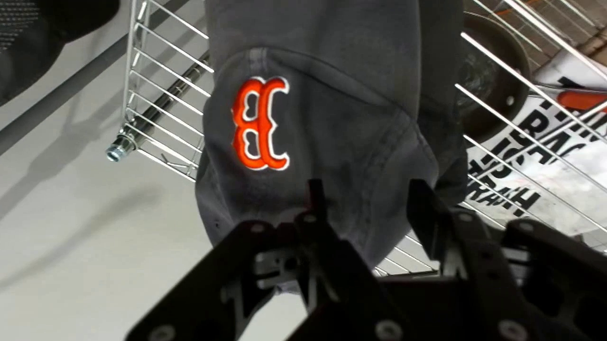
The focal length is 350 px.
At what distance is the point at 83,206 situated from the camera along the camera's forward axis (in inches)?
27.05

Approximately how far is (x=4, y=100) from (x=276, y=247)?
34.7 cm

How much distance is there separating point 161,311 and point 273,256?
0.133 feet

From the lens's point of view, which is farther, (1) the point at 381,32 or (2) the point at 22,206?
(2) the point at 22,206

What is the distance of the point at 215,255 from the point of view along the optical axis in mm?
105

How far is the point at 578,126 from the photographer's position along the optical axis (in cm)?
48.9

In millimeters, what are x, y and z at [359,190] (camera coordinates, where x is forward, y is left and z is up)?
(179, -28, -10)

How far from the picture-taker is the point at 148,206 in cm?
72.6

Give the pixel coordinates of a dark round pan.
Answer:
(492, 76)

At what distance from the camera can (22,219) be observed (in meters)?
0.642

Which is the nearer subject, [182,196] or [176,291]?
[176,291]

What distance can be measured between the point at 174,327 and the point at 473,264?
76 mm

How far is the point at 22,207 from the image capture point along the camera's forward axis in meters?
0.653

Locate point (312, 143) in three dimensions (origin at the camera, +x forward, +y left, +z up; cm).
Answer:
(18.4, -0.3, 1.5)

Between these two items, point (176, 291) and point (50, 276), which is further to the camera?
point (50, 276)

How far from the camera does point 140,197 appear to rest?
2.404 feet

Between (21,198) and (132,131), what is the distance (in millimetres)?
415

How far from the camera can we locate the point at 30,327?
1.832 ft
